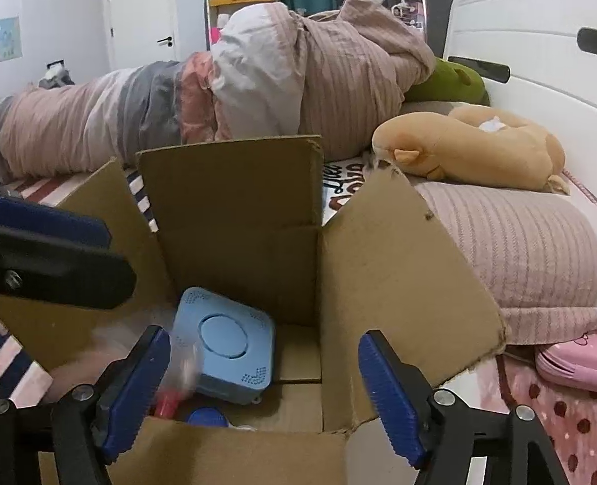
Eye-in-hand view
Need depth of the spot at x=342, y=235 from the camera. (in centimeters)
~19.7 cm.
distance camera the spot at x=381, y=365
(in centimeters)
~9.0 cm.
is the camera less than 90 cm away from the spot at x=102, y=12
No.
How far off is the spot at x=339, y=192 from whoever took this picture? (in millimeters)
~528 mm.
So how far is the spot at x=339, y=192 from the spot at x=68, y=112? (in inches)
~24.7 in.
